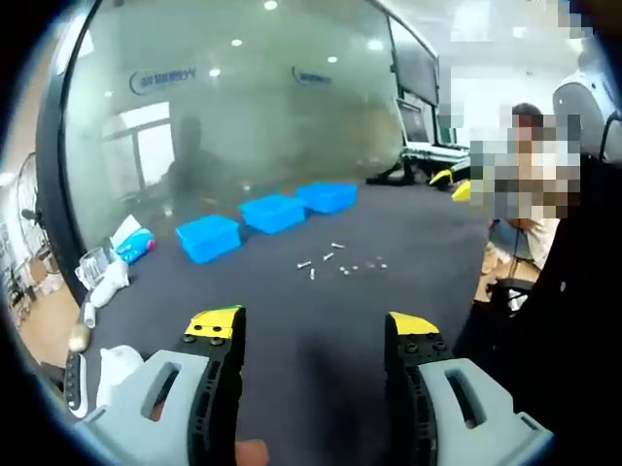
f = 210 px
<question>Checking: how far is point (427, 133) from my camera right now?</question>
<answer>That's 0.994 m.</answer>
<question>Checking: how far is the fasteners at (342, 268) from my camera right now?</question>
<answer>That's 0.317 m.</answer>
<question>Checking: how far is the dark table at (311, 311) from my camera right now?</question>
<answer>That's 0.237 m.</answer>
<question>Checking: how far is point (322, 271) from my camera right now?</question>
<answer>That's 0.317 m.</answer>
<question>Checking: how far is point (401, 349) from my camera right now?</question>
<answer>That's 0.069 m.</answer>
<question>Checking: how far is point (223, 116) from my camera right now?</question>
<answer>That's 0.574 m.</answer>
